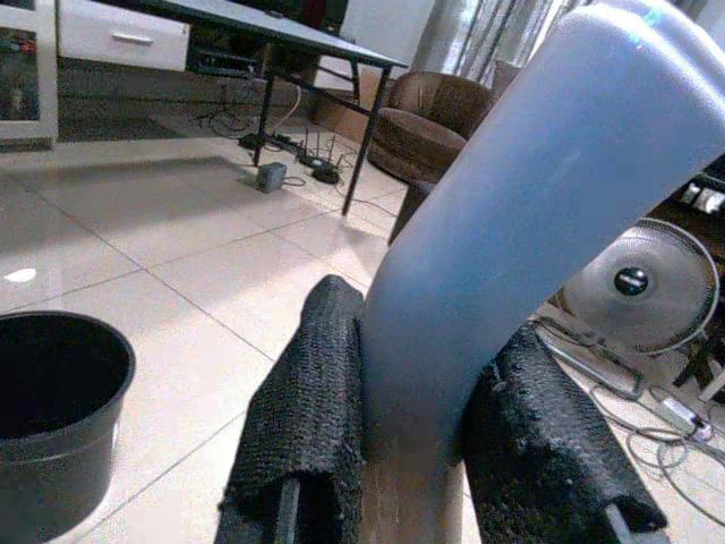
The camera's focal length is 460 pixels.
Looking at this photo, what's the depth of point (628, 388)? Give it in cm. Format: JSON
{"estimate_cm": 140.8}

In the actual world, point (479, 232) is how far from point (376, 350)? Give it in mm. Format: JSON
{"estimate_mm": 24}

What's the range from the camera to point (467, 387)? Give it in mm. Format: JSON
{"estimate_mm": 68}

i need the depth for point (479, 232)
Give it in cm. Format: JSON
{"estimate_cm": 6.1}

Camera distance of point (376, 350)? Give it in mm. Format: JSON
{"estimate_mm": 71}

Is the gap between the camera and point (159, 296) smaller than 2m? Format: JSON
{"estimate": true}

